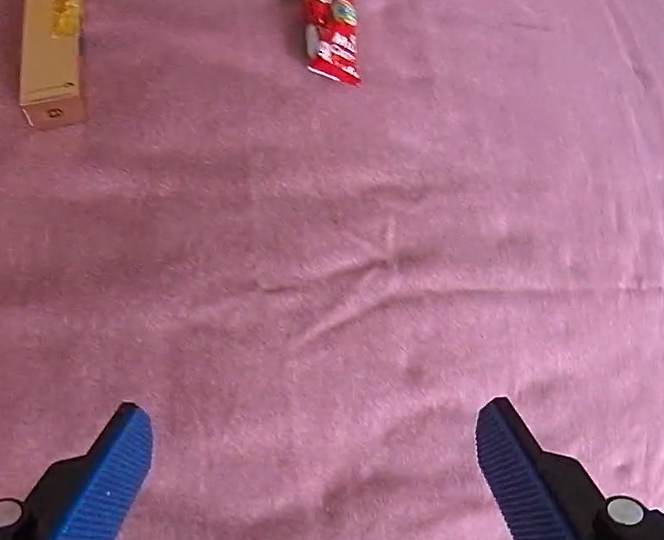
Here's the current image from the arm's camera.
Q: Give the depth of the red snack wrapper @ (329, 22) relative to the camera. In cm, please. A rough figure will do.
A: 32cm
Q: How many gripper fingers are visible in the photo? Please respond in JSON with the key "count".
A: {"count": 2}
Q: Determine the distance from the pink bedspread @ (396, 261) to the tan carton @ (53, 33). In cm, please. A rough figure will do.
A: 25cm
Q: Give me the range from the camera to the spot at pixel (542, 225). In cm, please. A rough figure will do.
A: 40cm
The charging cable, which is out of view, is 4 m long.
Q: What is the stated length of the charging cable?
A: The charging cable is 4 m long.
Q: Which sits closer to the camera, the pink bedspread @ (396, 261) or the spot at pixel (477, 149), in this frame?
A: the pink bedspread @ (396, 261)
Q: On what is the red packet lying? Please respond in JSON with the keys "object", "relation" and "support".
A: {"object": "red packet", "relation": "on", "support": "pink cloth"}
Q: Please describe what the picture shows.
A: The picture shows a wrinkled pink cloth with a tan cardboard box and a red packet near its far edge, and two blue-padded gripper fingers in the foreground.
